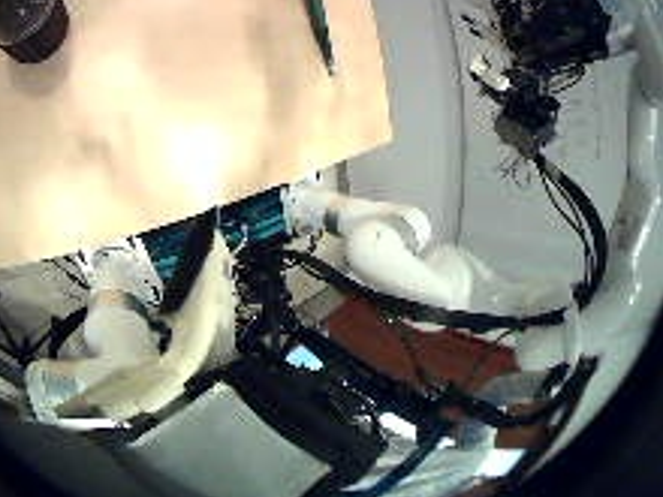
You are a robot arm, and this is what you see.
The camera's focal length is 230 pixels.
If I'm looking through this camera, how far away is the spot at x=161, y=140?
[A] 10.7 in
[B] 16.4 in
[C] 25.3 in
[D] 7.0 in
A
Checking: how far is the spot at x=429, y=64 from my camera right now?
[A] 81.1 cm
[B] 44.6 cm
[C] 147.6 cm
A
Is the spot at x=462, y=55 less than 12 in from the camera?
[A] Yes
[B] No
B
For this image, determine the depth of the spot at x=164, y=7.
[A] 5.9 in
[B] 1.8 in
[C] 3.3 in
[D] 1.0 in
A
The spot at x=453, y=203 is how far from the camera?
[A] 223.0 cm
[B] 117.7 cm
B
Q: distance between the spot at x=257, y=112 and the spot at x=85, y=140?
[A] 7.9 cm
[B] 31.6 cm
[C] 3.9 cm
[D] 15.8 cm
B
